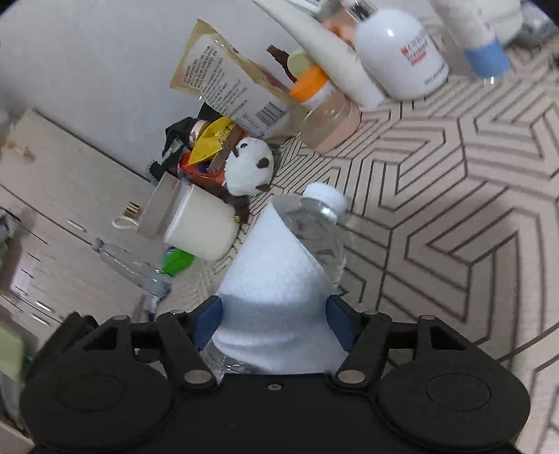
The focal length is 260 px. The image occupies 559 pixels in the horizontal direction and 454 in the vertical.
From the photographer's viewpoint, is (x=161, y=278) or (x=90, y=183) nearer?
(x=161, y=278)

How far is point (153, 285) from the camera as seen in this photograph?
1.855 ft

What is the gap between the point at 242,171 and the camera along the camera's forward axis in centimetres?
33.9

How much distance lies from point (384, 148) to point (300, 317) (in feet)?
0.53

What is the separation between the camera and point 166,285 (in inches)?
22.74

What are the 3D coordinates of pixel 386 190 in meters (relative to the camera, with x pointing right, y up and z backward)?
(0.084, 0.040, -0.178)

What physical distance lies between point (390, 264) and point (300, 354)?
0.249 ft

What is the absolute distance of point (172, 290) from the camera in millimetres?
552

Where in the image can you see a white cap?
(323, 196)

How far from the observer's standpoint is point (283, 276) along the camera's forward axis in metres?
0.13

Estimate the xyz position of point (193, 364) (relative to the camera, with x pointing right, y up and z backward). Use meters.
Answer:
(-0.021, -0.032, -0.062)

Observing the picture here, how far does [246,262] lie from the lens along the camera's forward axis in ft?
0.46

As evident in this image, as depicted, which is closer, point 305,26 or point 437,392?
point 437,392

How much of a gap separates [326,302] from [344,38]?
26.2 cm

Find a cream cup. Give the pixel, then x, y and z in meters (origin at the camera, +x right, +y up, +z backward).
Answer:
(203,227), at (-0.095, 0.023, -0.341)

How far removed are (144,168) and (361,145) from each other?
1003 mm

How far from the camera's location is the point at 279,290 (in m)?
0.13

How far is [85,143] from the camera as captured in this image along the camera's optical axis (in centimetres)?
87.4

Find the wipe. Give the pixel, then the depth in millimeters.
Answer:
(276, 279), 132 millimeters

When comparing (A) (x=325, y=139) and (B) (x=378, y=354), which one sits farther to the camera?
(A) (x=325, y=139)
